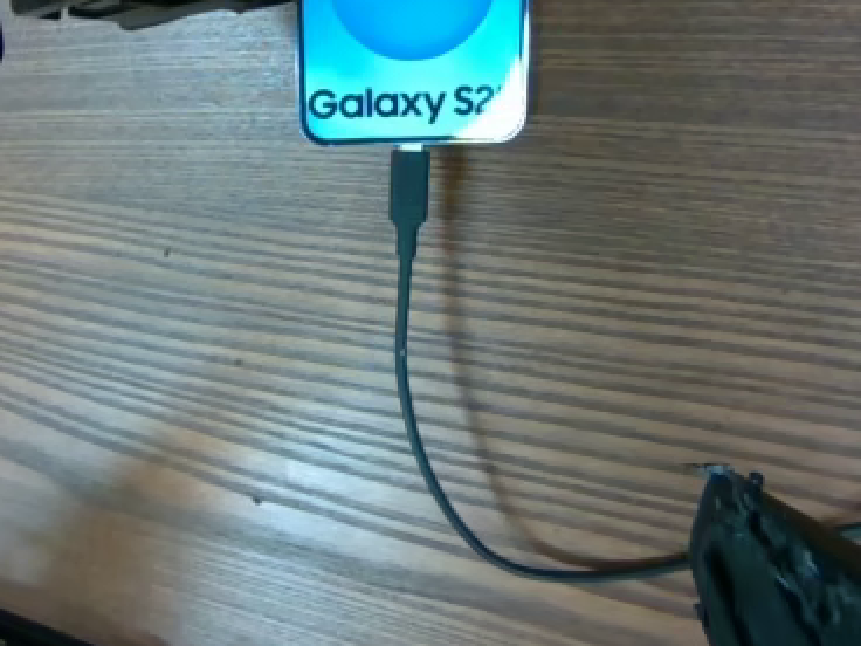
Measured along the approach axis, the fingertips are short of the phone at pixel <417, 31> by 6.7 in.
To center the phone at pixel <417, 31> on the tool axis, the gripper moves 1.0 in to the right and 1.1 in up.
